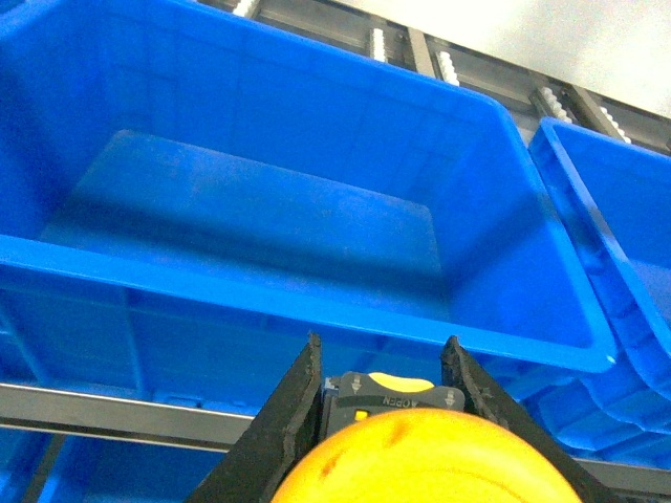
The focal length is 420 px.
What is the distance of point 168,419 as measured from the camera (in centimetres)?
29.6

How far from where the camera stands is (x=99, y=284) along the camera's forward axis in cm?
19.5

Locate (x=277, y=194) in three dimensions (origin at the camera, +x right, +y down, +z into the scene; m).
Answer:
(-0.077, -0.081, 0.489)

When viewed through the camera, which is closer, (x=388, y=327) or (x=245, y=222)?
(x=388, y=327)

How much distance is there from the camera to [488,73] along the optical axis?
3.294 feet

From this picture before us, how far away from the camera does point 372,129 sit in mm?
471

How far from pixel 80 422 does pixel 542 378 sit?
0.306m

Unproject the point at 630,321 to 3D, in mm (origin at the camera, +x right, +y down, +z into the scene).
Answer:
(211, 42, 309)

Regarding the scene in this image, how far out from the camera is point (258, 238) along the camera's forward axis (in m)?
0.445

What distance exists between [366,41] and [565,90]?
1.647 ft

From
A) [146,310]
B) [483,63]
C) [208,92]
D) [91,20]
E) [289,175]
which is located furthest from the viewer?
[483,63]

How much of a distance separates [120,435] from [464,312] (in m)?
0.317

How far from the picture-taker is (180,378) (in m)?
0.288

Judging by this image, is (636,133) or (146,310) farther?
(636,133)

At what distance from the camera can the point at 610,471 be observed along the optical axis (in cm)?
36.4

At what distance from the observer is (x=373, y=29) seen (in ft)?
3.069

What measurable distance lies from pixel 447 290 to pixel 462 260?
0.137ft
